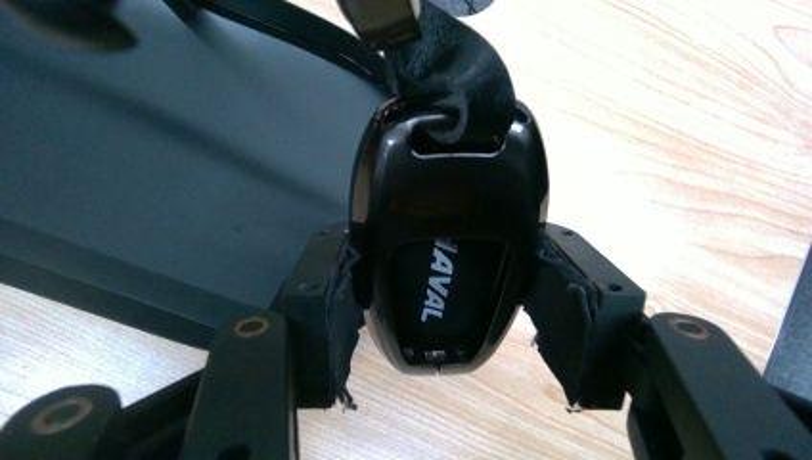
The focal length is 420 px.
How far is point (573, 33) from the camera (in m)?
0.225
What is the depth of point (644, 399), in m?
0.066
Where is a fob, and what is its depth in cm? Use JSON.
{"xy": [449, 202], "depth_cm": 8.6}
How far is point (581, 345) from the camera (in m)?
0.074
